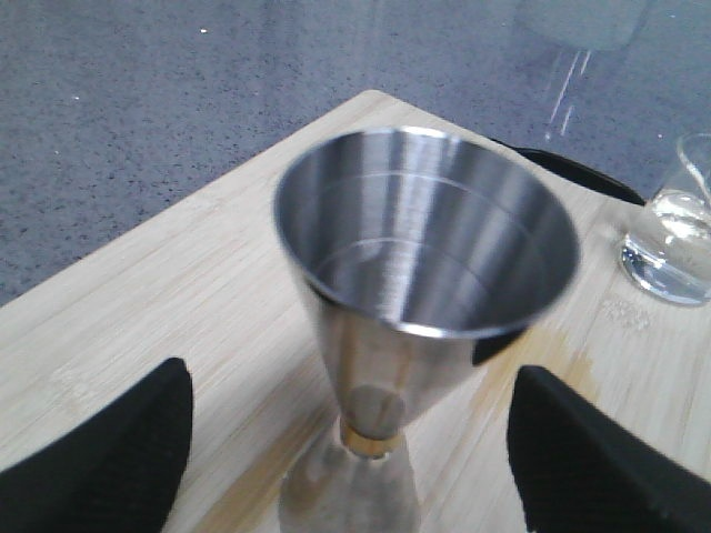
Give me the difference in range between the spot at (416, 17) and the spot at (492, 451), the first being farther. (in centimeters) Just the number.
31.4

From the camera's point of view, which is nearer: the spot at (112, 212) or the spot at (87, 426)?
spot at (87, 426)

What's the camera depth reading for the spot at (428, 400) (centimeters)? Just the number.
10.0

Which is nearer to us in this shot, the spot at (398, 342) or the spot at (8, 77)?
spot at (398, 342)

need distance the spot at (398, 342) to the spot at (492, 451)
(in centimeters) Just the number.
12.4

